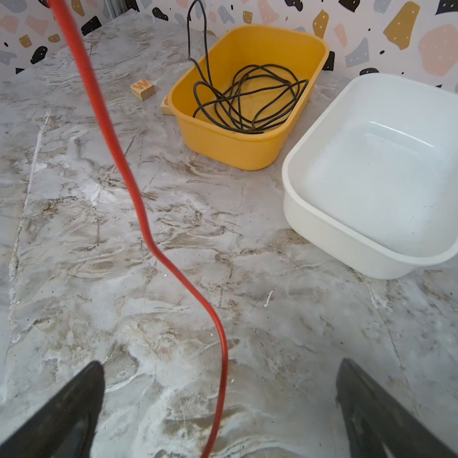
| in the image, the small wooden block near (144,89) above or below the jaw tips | Above. |
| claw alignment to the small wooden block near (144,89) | Left: 12.2 centimetres / up: 8.4 centimetres. |
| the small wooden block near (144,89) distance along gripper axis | 42.0 centimetres. |
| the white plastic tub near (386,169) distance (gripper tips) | 34.1 centimetres. |
